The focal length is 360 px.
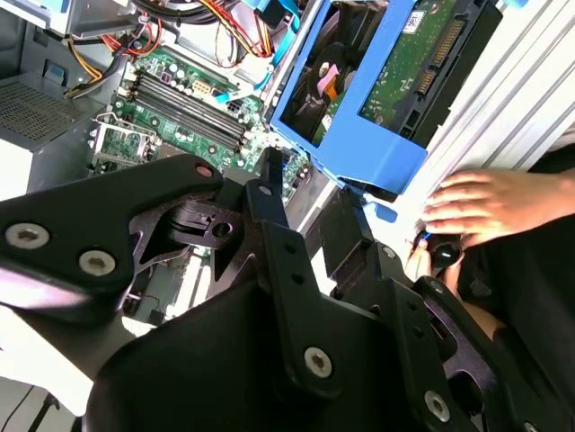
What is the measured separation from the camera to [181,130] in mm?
435

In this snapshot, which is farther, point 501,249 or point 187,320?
point 501,249

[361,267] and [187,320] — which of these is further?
[361,267]

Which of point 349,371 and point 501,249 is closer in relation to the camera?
point 349,371

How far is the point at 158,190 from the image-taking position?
3.60 inches

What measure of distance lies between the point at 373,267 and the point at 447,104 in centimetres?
10.5

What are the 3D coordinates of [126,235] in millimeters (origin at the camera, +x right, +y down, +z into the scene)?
(-33, 4, 74)

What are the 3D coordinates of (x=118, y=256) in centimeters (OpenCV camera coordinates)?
(-3.3, 0.8, 6.8)

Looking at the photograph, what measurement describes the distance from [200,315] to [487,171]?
506mm

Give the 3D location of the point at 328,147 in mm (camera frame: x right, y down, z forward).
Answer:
(25, -40, 214)

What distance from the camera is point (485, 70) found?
42.0 centimetres

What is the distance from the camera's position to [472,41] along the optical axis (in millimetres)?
162

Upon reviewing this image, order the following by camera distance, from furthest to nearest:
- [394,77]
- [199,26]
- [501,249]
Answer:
[501,249], [199,26], [394,77]

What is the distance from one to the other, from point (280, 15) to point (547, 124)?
414mm

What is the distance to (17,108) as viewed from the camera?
336mm

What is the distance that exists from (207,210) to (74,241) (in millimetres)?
42

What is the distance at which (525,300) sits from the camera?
0.640 metres

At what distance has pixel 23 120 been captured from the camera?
32.7cm

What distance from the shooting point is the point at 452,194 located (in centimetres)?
47.8

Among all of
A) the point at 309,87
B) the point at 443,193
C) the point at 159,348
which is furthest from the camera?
the point at 443,193

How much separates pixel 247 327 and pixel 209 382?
0.015m

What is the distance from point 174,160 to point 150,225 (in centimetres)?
2.4

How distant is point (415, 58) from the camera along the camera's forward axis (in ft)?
0.572
